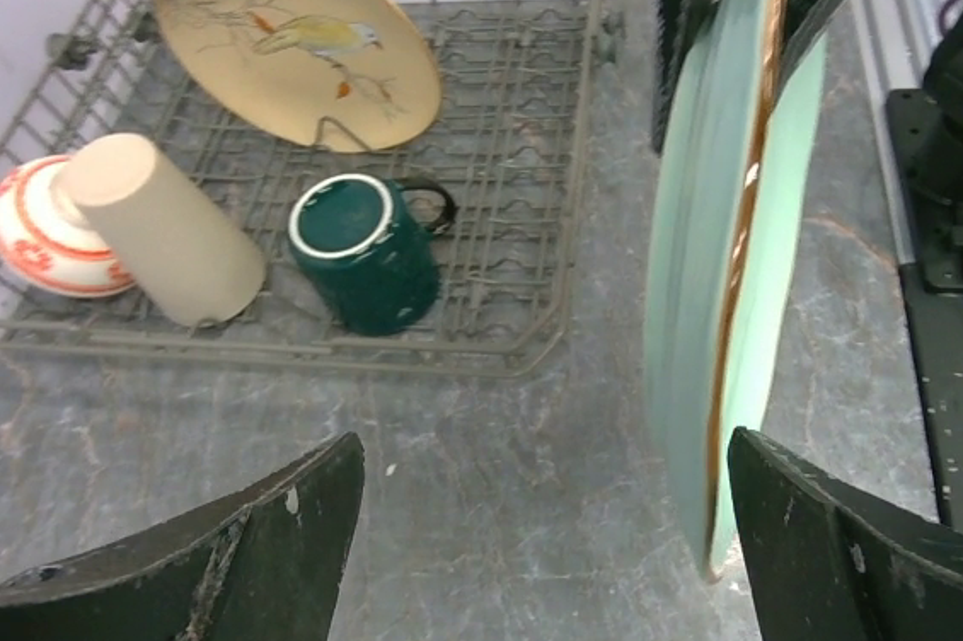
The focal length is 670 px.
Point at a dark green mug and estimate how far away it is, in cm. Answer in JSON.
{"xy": [363, 261], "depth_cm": 42.6}
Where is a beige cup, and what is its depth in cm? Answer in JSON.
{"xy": [159, 229], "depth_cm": 43.3}
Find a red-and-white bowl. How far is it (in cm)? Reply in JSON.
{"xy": [40, 229], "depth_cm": 46.7}
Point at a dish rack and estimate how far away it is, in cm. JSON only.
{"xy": [510, 159], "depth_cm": 57.0}
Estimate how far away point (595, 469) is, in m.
0.443
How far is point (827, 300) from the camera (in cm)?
48.4
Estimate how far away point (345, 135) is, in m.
0.579
